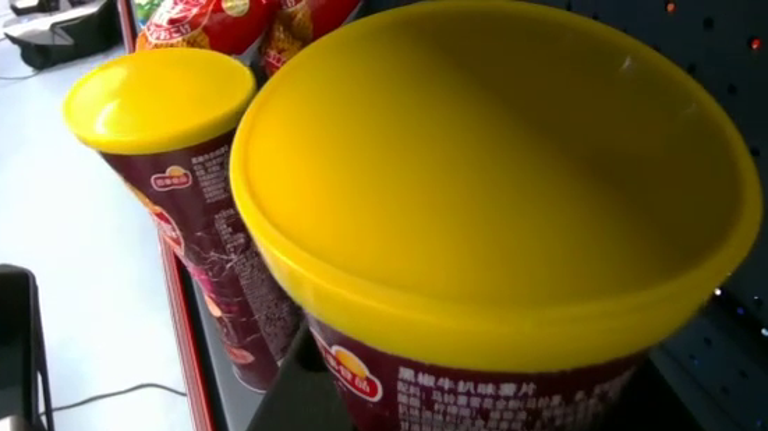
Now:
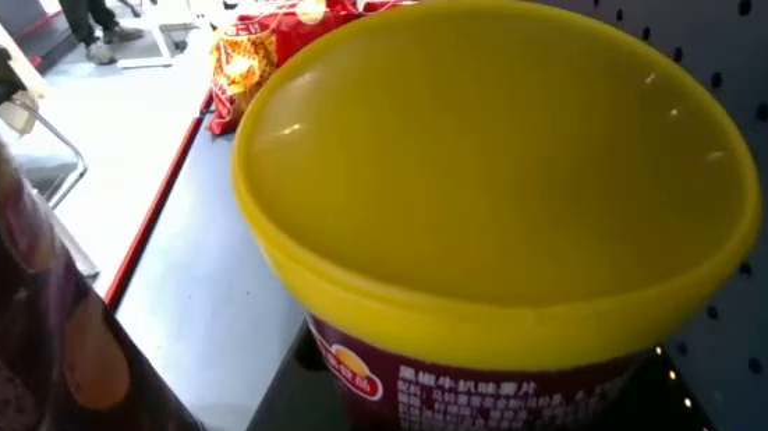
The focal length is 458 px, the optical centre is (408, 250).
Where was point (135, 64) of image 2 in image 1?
out of view
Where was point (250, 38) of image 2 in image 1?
[184, 38]
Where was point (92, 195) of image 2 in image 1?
out of view
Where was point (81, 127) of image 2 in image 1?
out of view
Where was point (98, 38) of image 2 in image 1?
out of view
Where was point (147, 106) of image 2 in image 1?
out of view
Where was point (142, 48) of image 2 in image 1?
out of view
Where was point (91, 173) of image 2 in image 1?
out of view
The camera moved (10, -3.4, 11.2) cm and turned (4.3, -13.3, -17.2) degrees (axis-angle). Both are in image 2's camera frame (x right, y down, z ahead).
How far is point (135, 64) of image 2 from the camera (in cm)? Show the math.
In image 1: out of view, so can't triangulate
Depth ~ 266.7 cm
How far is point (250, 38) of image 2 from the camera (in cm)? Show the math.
In image 1: (184, 38)
Lens distortion: small
Without the rotation = (184, 38) rotated by (-4.3, 13.3, 17.2) degrees = (367, 54)
Shift in x = 367 - 250 = 117 px
Pixels from centre = 367 - 408 = -41 px
Depth = (focal length * move right - pixels from centre * move ahead) / shift = (458 * 10 - (-41) * 11.2) / 117 = (4580 - (-459.2)) / 117 = 5039.2 / 117 = 43.1 cm
